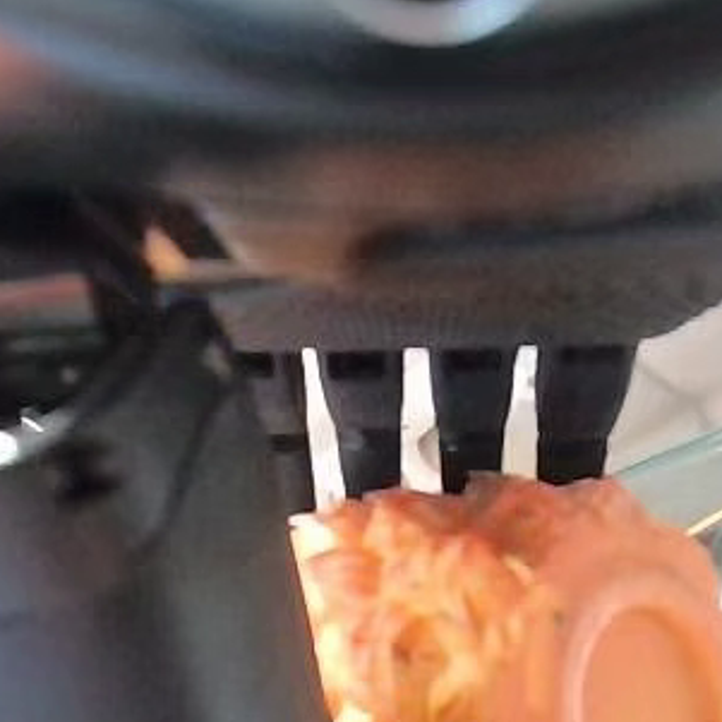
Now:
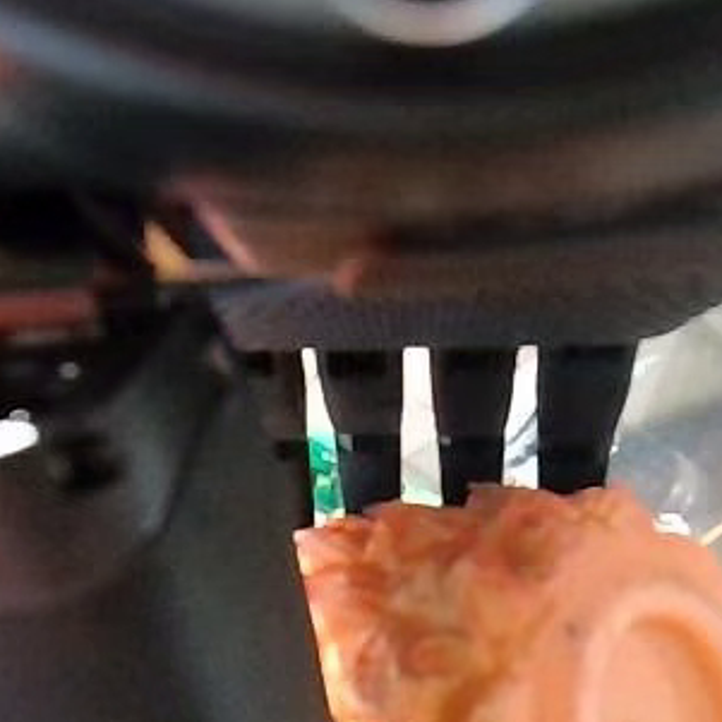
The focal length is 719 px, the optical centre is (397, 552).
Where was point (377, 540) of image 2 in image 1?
moved
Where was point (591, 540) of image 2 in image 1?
moved
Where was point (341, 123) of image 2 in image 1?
on the gripper
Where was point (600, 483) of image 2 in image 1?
on the gripper
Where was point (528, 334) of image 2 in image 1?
on the gripper
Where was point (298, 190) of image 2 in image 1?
on the gripper
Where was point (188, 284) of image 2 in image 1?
on the gripper
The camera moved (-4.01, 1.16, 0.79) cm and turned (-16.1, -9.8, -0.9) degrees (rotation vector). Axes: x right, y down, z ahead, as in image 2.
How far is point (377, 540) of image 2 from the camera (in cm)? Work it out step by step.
Same point in image 1: it moved, so can't triangulate
Depth by eye ≈ 11.3 cm
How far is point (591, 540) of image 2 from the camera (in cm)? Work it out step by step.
Same point in image 1: it moved, so can't triangulate
Depth by eye ≈ 10.4 cm
